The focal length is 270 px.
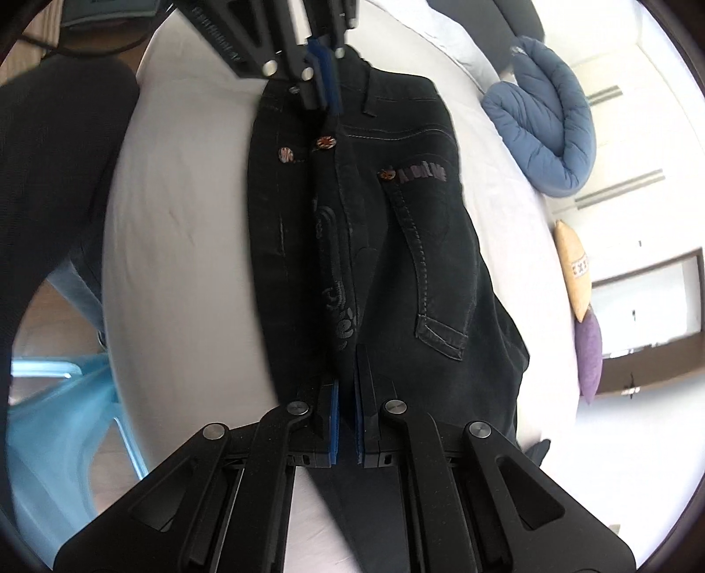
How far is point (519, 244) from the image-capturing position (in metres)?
0.61

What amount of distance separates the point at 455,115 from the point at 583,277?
1.07 m

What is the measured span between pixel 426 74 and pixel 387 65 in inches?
9.29

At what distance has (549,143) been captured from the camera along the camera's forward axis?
0.72 metres

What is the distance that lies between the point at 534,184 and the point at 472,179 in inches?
22.83

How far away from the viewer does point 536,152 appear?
2.465 ft

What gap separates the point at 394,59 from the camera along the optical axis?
19.86 inches

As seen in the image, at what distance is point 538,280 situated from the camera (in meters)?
0.68

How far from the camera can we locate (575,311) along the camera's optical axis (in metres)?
1.00

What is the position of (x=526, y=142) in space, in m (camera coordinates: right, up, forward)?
(0.660, 0.545, 0.752)

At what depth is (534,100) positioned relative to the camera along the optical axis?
0.68m

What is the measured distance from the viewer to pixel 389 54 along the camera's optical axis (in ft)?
1.64

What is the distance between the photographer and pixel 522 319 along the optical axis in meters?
0.54

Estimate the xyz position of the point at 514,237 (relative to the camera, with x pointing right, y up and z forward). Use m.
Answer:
(0.419, 0.131, 0.595)

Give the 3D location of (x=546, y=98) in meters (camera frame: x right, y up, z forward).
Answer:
(0.745, 0.721, 0.633)
